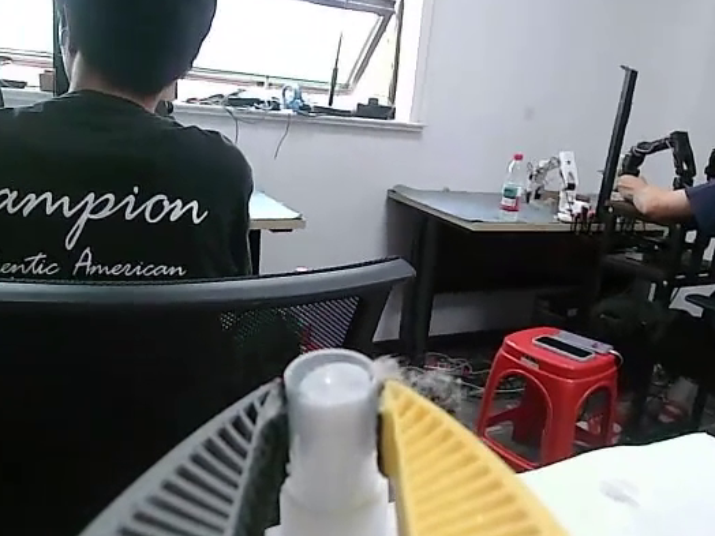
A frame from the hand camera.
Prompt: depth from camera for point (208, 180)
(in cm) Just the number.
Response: 78

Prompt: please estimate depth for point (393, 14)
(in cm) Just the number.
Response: 220

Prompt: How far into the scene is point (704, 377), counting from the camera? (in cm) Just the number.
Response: 163

